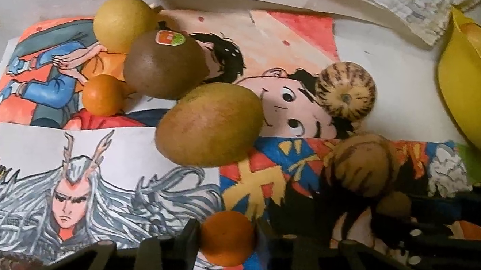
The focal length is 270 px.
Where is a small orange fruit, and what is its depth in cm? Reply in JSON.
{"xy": [228, 237], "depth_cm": 13.9}
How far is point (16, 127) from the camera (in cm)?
18.0
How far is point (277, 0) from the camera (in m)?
0.239
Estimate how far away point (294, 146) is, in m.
0.209
